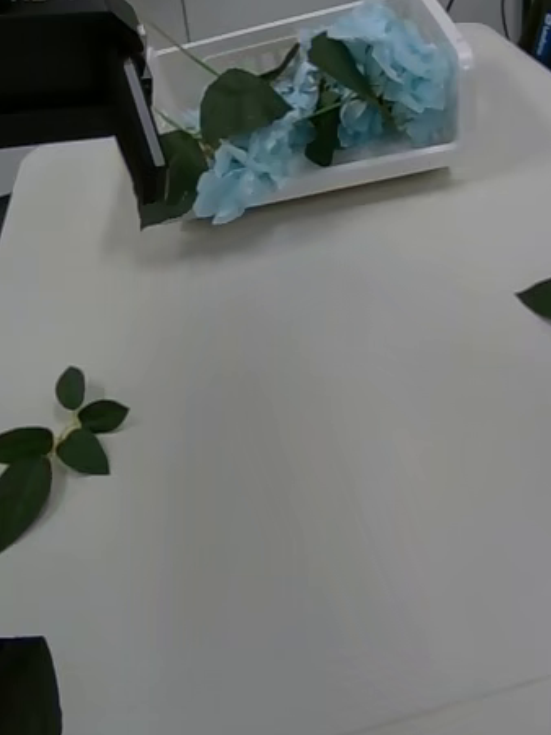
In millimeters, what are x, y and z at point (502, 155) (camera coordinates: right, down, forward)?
(246, -230, 676)

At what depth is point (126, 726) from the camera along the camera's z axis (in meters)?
0.376

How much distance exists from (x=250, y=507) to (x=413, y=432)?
128mm

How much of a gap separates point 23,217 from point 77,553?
51.6 centimetres

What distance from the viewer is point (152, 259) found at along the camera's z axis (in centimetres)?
69.0

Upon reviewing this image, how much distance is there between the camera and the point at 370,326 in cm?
54.7

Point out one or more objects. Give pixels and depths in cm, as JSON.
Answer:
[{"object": "blue flowers", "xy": [379, 72], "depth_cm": 63.7}]

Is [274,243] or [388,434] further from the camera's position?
[274,243]

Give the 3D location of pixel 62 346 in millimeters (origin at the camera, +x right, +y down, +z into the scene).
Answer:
(-206, -21, 625)

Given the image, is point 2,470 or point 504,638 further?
point 2,470

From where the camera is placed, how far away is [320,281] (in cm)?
60.2

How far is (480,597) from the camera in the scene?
0.377 metres

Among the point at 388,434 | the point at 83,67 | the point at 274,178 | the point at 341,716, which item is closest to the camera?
the point at 83,67

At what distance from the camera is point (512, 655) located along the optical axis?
352 mm

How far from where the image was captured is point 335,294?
0.587m

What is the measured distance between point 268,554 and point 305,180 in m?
0.394

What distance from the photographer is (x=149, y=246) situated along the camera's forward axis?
2.328 ft

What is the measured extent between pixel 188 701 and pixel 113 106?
0.322 metres
